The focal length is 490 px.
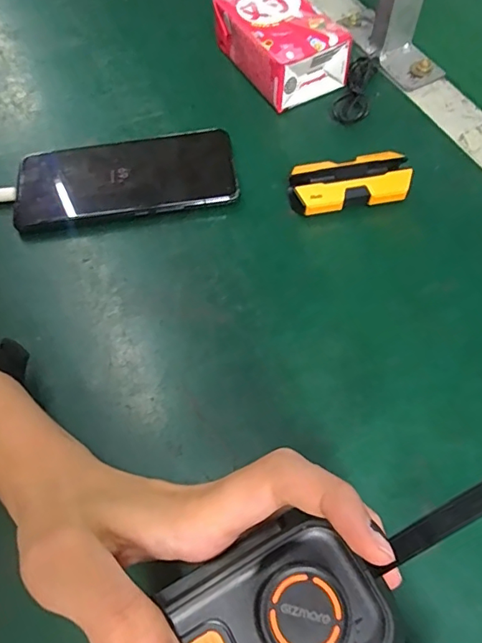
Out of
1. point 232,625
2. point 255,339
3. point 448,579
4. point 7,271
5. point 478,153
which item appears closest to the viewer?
point 232,625

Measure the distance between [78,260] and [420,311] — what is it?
0.222m

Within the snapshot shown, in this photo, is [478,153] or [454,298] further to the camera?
[478,153]

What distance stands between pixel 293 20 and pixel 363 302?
0.774 ft

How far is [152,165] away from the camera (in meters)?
0.354

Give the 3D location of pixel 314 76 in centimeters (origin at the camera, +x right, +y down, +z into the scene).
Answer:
(5.8, -19.2, 38.1)

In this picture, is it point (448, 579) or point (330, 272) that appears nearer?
point (448, 579)

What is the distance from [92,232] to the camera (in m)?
0.333

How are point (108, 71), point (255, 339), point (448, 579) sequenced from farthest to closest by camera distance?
point (108, 71)
point (255, 339)
point (448, 579)

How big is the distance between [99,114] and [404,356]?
30.3 cm

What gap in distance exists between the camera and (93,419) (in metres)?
0.271

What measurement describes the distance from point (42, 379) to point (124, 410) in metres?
0.055

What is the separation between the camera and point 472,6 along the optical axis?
0.519 m

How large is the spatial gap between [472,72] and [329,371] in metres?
0.460

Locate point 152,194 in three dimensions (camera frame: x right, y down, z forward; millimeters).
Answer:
(-61, -88, 338)

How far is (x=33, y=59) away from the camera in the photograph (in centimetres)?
43.7

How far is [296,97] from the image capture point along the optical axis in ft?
1.261

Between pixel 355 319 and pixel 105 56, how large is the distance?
32.6 cm

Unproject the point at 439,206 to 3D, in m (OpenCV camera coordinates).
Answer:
(0.137, -0.079, 0.335)

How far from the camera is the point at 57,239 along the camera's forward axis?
335mm

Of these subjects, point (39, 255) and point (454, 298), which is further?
point (39, 255)

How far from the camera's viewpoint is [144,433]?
26.6 centimetres

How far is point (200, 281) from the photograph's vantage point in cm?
31.2
